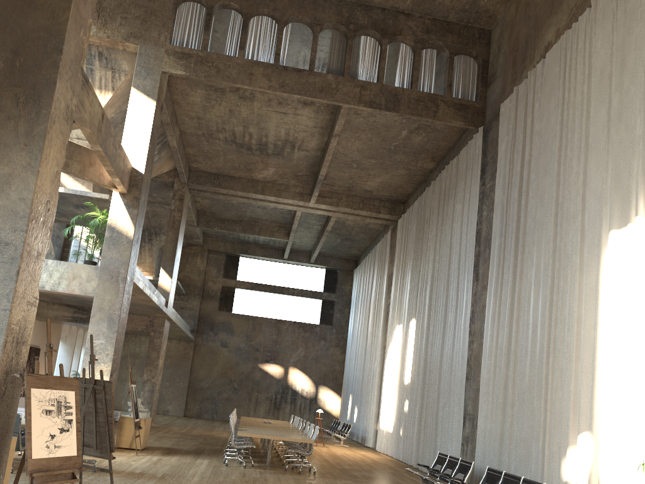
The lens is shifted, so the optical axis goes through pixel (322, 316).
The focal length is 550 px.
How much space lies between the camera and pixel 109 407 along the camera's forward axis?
7.27 metres

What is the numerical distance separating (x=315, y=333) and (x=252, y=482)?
19.8 meters

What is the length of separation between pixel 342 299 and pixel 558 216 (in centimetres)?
2094

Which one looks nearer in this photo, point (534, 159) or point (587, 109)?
point (587, 109)

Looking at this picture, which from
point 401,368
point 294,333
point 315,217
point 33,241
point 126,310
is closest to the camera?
point 33,241

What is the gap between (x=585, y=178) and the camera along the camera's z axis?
883 centimetres

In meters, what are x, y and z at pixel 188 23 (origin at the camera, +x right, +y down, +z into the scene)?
(-3.31, -7.22, 13.61)

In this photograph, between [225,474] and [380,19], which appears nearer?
[225,474]

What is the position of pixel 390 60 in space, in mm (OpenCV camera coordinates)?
(2385, -9014, 19494)

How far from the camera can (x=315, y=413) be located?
29.1 m

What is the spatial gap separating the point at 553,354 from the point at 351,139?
1000 cm

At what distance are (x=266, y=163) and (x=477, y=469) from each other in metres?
12.4

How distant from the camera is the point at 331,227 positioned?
2329cm

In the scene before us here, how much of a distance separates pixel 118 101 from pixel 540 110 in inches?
402

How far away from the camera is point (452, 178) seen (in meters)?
15.4

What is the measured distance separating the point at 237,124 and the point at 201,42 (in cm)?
303

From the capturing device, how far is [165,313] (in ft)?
60.2

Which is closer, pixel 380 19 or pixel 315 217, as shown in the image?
pixel 380 19

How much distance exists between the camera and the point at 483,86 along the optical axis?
46.3 ft

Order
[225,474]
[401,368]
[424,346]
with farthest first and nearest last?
[401,368] > [424,346] > [225,474]

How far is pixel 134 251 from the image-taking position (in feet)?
41.5

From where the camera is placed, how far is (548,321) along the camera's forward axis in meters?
9.27

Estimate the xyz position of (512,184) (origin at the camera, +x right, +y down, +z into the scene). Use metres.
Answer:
(3.94, -2.74, 11.48)
